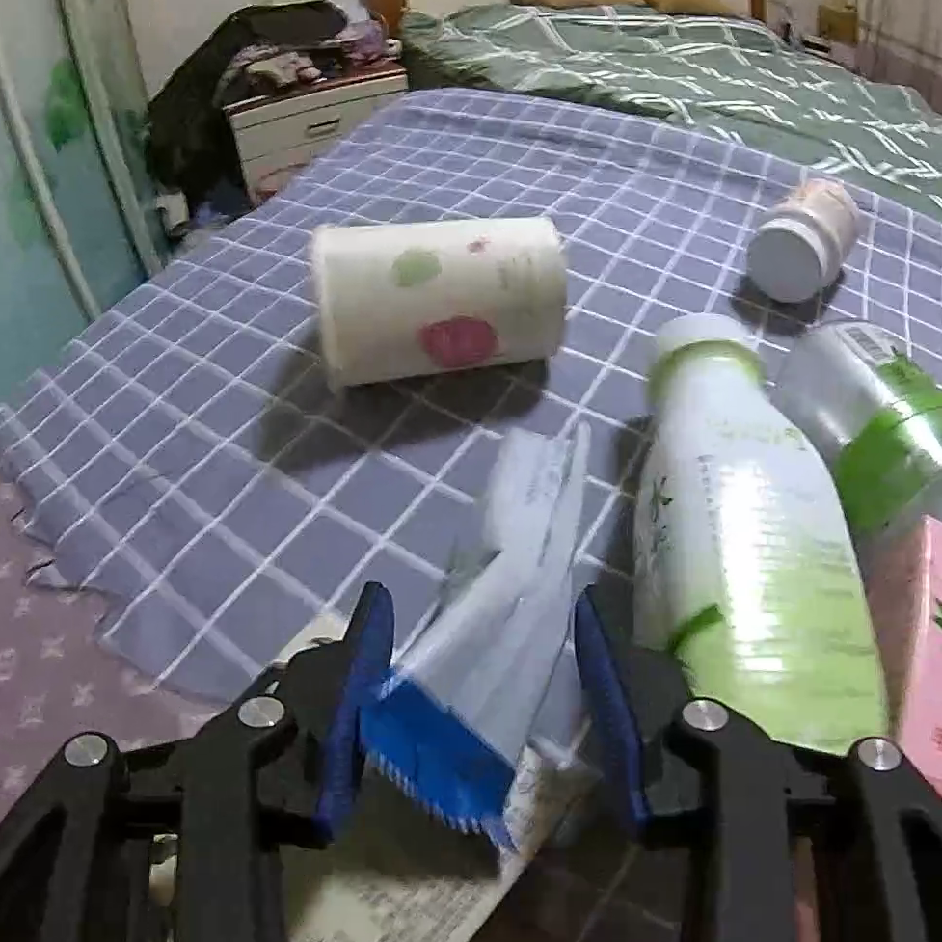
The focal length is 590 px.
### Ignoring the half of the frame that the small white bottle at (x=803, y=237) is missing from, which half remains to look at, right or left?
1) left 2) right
2)

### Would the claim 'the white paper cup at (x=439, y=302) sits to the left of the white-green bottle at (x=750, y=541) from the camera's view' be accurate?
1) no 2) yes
2)

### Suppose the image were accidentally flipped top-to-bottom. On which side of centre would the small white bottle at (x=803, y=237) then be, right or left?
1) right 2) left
1)

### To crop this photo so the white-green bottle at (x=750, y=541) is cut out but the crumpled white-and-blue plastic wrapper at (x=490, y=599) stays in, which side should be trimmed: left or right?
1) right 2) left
1)

